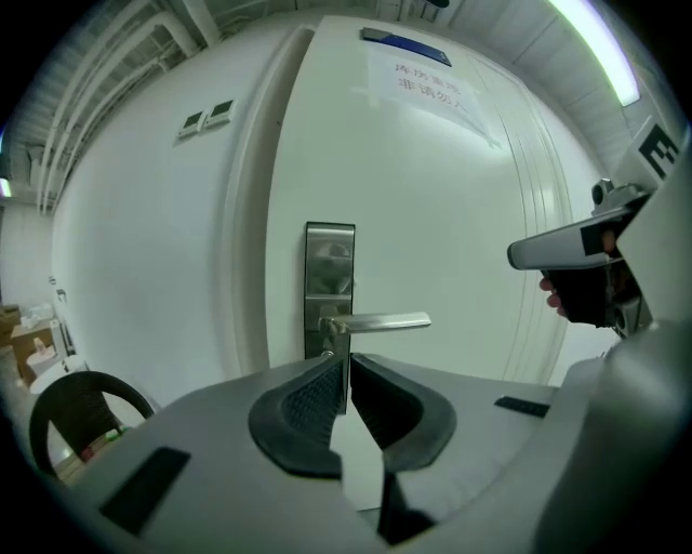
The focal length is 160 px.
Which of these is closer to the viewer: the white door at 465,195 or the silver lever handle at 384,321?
the silver lever handle
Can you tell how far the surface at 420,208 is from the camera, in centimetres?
about 24.2 centimetres
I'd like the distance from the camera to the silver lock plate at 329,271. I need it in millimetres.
about 221 millimetres
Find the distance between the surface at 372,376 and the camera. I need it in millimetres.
about 81 millimetres
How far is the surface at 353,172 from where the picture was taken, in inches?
about 8.9 inches
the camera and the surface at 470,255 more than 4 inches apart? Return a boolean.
true
